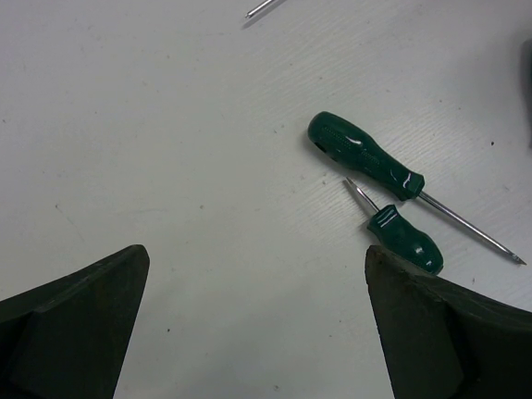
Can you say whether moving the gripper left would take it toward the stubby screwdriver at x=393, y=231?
No.
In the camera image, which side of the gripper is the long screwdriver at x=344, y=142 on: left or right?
right
